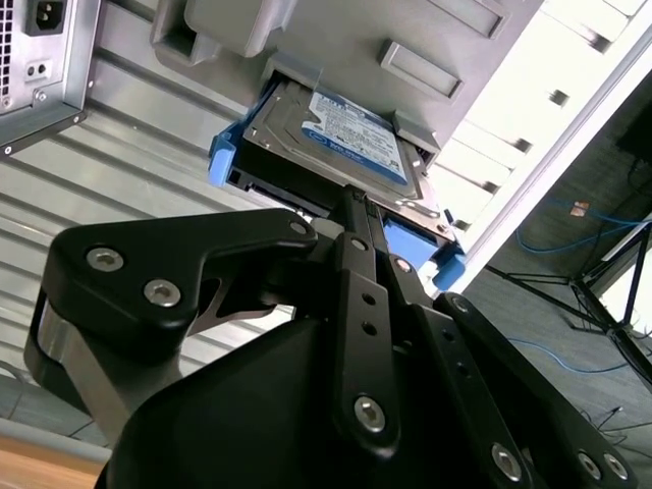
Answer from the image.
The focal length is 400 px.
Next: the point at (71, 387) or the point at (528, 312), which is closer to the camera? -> The point at (71, 387)
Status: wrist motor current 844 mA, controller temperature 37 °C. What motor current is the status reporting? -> 844 mA
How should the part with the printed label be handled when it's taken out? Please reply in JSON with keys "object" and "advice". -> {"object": "hard drive", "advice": "Pull it out slowly and straight, hold it by the sides or its carrier, and avoid knocks and static."}
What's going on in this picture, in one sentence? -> A black robotic gripper is reaching to a hard drive in a holder with blue tabs, inside an open metal computer case.
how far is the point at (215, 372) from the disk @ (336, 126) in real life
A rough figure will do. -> 17 cm
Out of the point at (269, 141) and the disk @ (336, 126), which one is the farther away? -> The disk @ (336, 126)
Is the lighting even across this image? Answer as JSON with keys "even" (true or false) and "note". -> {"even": false, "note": "The panel at the upper right is very bright, while the floor on the right and the black gripper are dark."}
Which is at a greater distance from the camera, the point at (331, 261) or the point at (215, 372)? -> The point at (331, 261)
